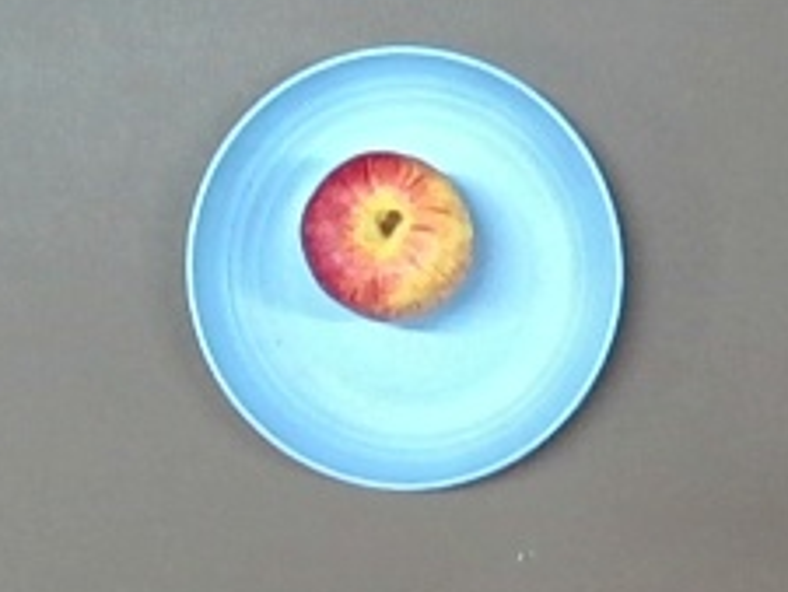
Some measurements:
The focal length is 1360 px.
By true physical size, the smaller of the apple and the plate seen at (415,404) is the apple.
Sliding the plate seen at (415,404) over to the apple would move it in the image in this vertical direction: up.
